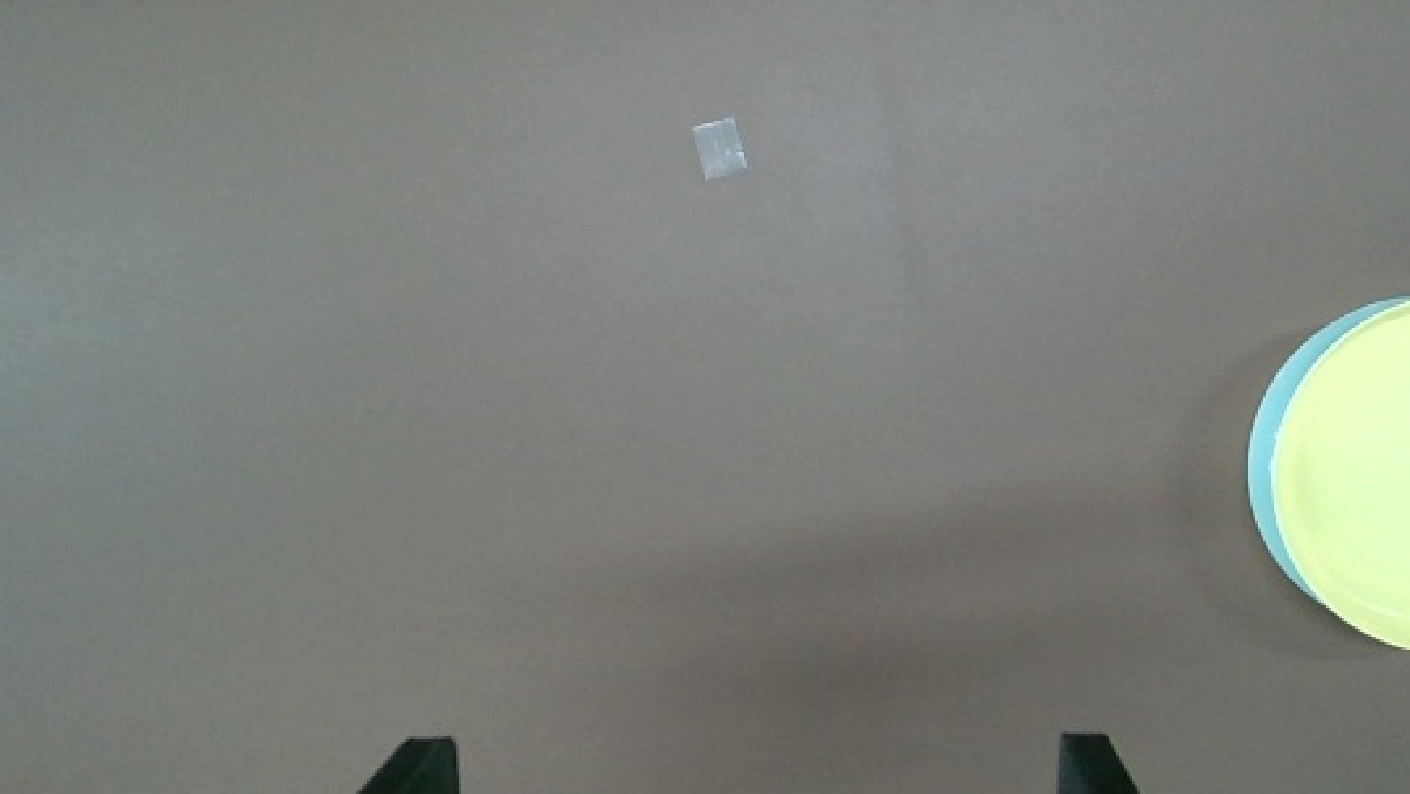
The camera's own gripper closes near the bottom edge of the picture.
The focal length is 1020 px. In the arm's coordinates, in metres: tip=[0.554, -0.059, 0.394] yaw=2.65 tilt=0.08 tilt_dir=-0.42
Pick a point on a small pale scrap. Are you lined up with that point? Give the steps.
Small pale scrap: pixel (719, 142)
Going straight down, the gripper lands at: (861, 421)
Error right in the picture ≈ -0.074 m
Error up in the picture ≈ 0.152 m
Picture right, in the arm's axes = (cos(yaw), sin(yaw)) = (cos(2.65), sin(2.65)) = (-0.882, 0.472)
Picture up, in the arm's axes = (-sin(yaw), cos(yaw)) = (-0.472, -0.882)
Move = error right × picture right + error up × picture up = -0.074 × (-0.882, 0.472) + 0.152 × (-0.472, -0.882) = (-0.006, -0.169) m
New position = tip + move = (0.554, -0.059) + (-0.006, -0.169) = (0.548, -0.228) m
Distance to move = √((-0.006)² + (-0.169)²) = 0.169 m
Lined up (within 0.02 m)? 0.169 ≥ 0.02, so no
